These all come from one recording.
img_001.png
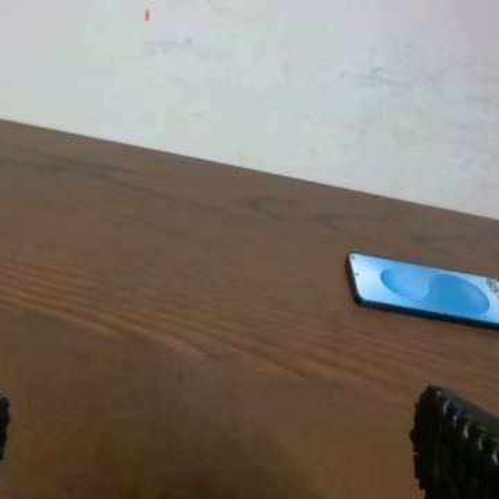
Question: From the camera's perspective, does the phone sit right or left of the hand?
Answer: right

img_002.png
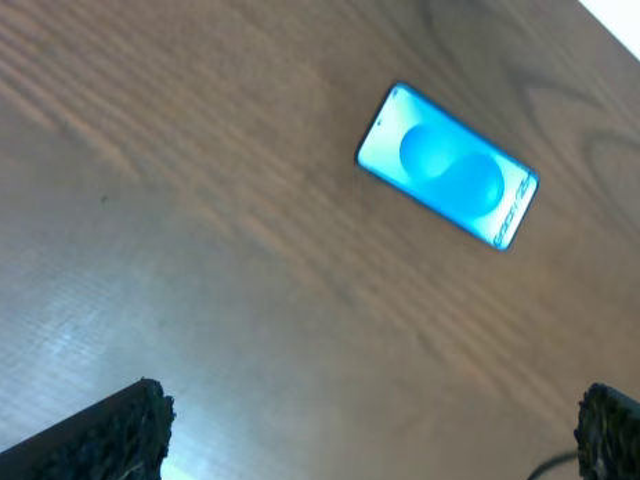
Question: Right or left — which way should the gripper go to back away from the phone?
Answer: left

